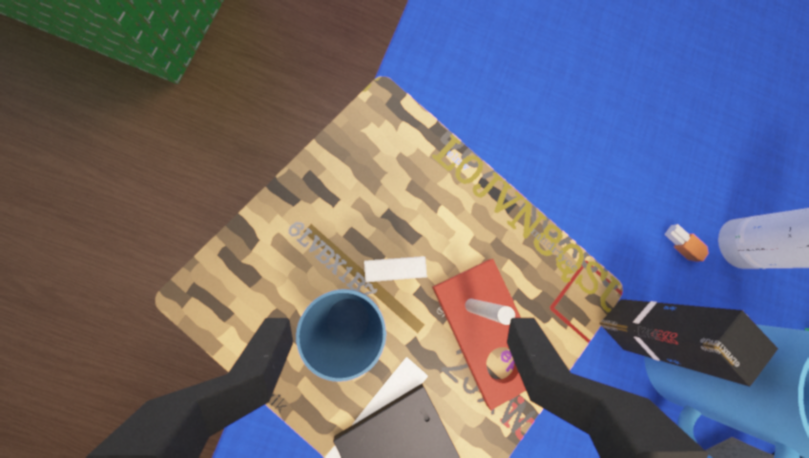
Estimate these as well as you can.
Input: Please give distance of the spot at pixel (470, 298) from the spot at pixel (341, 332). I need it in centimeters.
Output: 10.8 cm.
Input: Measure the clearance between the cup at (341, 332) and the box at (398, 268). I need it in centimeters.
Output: 0.7 cm.
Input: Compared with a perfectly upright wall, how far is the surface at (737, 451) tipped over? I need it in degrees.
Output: 0°.
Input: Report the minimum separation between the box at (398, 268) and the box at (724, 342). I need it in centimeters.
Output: 16.8 cm.
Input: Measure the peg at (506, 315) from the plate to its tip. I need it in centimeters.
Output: 6.9 cm.
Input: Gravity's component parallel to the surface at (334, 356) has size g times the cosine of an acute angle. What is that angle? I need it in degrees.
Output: 7°.
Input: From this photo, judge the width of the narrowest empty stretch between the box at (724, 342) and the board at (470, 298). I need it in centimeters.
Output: 6.5 cm.
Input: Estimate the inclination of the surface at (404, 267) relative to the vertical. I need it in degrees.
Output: 90°.
